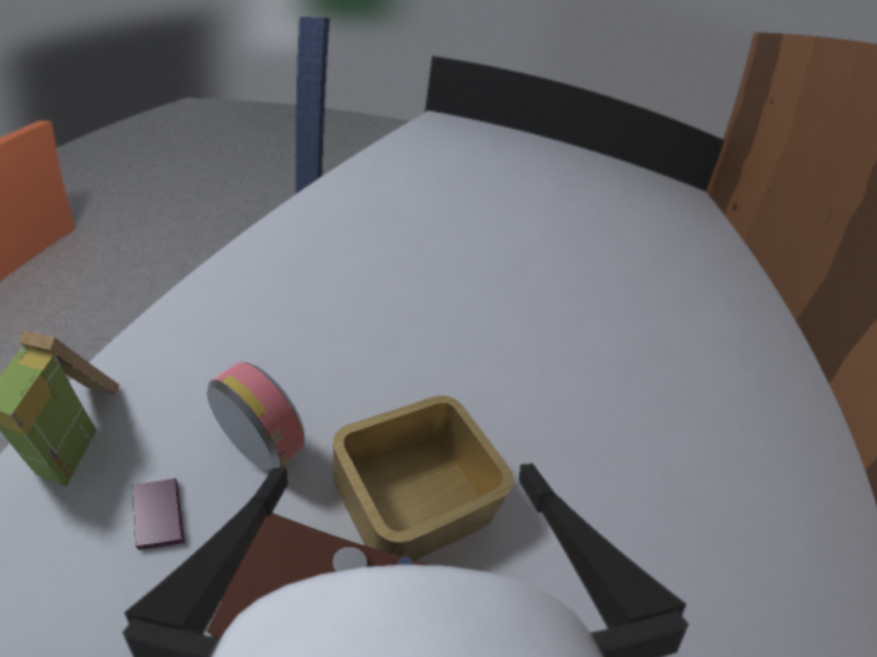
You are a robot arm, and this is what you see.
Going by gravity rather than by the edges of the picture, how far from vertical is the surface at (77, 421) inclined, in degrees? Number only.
0
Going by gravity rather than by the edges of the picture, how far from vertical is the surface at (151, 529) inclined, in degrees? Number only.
90
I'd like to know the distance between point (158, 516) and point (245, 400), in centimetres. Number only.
12.2
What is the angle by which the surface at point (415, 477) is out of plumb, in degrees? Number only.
90
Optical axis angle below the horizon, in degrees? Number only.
39
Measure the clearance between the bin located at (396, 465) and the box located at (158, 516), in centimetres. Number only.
12.6
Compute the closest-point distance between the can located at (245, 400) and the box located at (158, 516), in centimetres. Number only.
5.7
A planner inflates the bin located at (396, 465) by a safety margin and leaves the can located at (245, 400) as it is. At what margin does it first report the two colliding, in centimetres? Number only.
2.3
